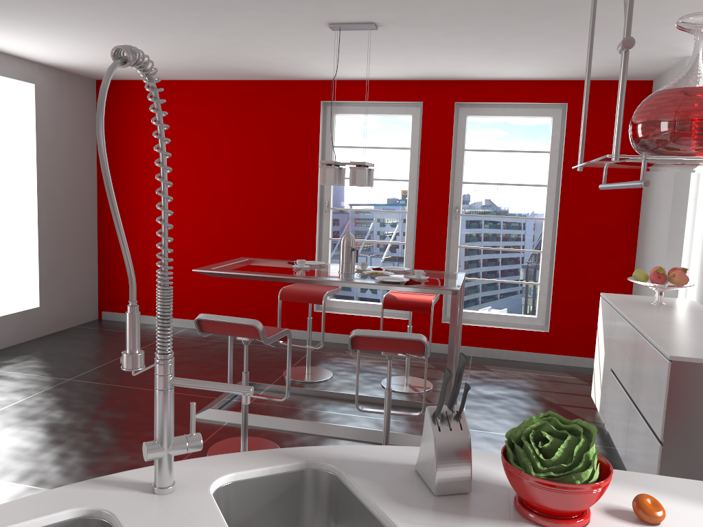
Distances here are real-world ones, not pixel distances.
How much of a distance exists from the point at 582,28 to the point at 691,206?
68.6 inches

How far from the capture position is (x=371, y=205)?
20.0 ft

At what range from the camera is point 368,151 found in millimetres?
6037

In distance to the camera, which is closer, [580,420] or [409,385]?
[580,420]

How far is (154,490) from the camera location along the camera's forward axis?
1326 millimetres

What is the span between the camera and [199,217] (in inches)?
252

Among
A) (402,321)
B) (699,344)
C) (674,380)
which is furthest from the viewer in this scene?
(402,321)

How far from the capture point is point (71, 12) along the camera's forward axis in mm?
3889

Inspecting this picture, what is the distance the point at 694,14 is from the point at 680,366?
2.03 meters

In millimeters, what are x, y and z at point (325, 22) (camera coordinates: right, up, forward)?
(-163, 1532, 3864)

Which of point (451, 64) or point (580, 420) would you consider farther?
point (451, 64)

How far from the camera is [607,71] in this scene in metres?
4.98

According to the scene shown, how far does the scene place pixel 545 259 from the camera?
5754 mm

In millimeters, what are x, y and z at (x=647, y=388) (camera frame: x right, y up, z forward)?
(1472, -624, 3032)

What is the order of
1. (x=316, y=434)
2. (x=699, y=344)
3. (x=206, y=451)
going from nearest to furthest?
1. (x=699, y=344)
2. (x=206, y=451)
3. (x=316, y=434)

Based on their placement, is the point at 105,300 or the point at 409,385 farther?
the point at 105,300

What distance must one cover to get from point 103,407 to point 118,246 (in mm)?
2861

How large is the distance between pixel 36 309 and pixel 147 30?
3063mm

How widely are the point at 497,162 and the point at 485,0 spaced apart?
2.60 meters

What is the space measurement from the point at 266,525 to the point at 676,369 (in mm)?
2063

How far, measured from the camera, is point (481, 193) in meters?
5.83

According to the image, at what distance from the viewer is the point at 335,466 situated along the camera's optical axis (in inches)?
58.8

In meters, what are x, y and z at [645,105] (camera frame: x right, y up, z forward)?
(0.54, 0.29, 1.12)
